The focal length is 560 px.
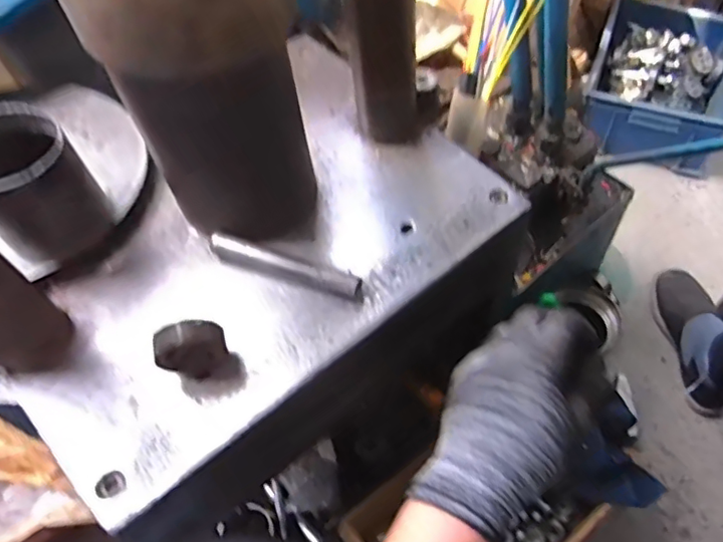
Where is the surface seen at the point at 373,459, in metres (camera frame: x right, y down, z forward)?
(0.020, 0.262, 0.762)

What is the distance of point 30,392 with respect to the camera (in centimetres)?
48.1

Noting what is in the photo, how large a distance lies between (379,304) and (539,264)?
32.2 cm

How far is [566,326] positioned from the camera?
0.346m

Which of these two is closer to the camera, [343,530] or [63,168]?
[63,168]

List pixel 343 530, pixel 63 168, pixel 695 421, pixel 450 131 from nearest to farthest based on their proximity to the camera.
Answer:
pixel 63 168
pixel 343 530
pixel 450 131
pixel 695 421

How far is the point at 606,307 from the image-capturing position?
0.790 m

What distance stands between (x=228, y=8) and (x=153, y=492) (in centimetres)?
33.6

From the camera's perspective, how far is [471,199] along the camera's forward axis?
1.854 feet

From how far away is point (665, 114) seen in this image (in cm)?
104.2

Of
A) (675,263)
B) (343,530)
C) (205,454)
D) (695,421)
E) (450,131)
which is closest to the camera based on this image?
(205,454)

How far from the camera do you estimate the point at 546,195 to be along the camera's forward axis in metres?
0.745

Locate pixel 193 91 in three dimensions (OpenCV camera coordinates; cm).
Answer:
(-11.0, -12.1, 41.9)

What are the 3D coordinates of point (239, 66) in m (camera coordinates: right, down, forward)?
(-0.081, -0.143, 0.429)

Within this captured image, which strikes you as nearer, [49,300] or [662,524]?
[49,300]

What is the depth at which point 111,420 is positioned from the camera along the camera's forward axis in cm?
46.3

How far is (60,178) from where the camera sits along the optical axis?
48.7 cm

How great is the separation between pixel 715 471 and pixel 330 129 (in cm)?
75.8

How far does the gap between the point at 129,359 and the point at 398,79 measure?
1.165 feet

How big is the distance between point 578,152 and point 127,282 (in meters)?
0.550

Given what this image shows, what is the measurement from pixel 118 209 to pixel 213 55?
222mm

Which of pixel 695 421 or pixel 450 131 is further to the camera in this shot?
pixel 695 421

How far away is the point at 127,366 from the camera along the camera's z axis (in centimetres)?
49.1
